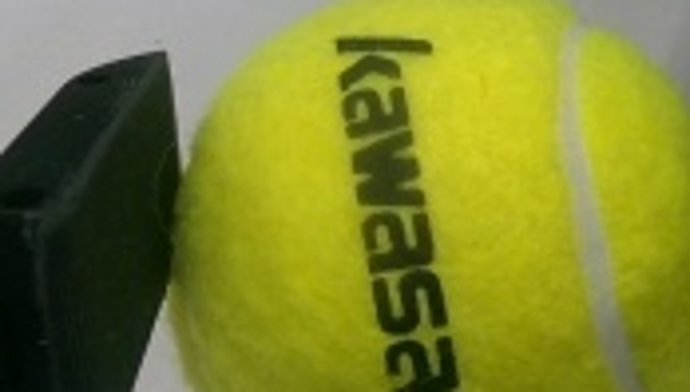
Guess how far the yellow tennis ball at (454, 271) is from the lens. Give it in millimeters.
Looks like 65 mm.
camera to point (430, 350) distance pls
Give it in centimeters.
6.6 cm, roughly.
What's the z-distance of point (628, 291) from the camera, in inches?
2.7 in or so.
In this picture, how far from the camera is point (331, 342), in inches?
It's about 2.7 in away.
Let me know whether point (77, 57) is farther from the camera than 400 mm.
No
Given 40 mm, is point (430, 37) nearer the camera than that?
No
